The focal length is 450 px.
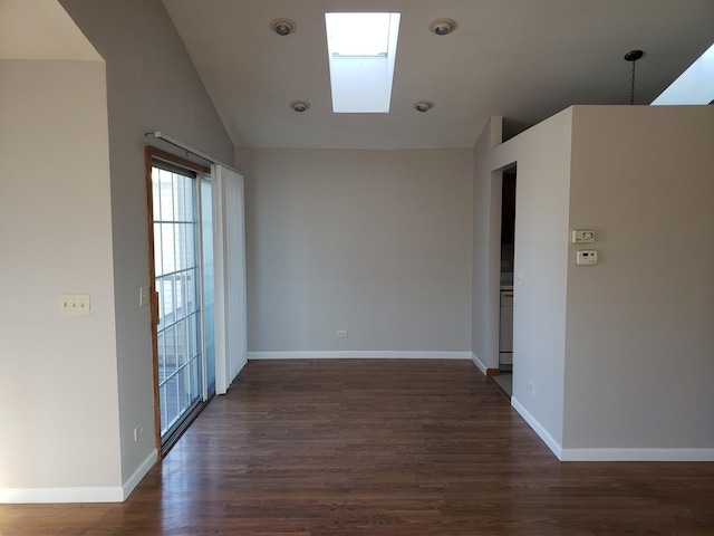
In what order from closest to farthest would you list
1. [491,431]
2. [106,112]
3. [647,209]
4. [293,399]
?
[106,112]
[647,209]
[491,431]
[293,399]

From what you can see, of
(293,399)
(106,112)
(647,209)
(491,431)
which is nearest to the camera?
(106,112)

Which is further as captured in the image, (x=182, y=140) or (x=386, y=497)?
(x=182, y=140)

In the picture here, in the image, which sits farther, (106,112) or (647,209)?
(647,209)

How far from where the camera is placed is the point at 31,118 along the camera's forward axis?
2.42 meters

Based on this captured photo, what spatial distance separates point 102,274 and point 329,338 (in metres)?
3.29

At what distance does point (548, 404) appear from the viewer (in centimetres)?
329

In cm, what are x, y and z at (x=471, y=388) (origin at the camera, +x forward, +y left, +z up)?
(450, -115, -120)

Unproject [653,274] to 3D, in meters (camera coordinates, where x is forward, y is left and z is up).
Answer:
(2.99, -1.98, -0.04)

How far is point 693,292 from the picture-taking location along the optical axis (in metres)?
3.00

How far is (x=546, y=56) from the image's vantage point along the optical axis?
12.3 ft

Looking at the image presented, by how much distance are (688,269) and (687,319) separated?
1.11 ft

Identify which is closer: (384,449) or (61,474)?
(61,474)

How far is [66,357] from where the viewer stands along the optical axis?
8.27ft

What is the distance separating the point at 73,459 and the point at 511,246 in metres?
4.77

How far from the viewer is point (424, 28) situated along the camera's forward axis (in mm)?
3465

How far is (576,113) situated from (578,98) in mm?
1752

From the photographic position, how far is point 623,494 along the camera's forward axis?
2691 millimetres

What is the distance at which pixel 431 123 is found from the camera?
4824 millimetres

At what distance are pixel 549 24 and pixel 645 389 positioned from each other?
274cm

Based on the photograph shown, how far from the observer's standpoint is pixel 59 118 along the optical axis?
243 cm

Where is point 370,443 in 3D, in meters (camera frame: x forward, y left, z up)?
(3.32, -0.10, -1.30)

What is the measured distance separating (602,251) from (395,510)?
82.7 inches
